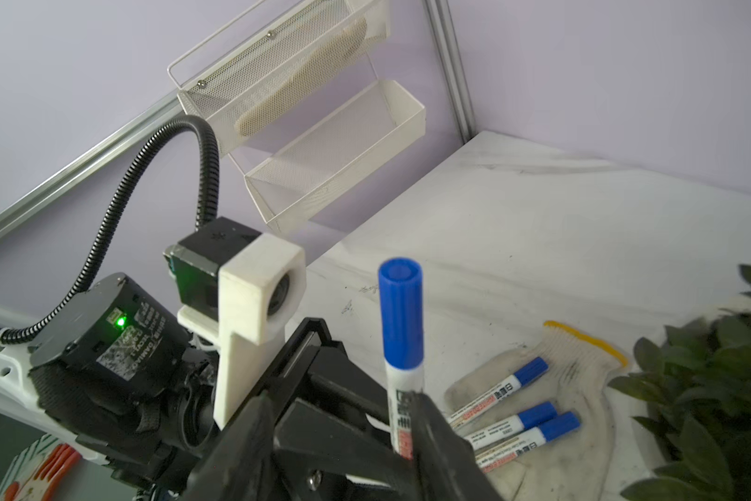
**Question:** Which direction, as seen by the camera, would carry the soiled work glove at (572,372) toward the cap at (400,309) rather than away from it: right or left?
**Answer:** left

**Question:** If I flick the soiled work glove at (572,372) sideways toward whichever left-or-right border of the image is farthest, does it go left or right?
**Answer:** left

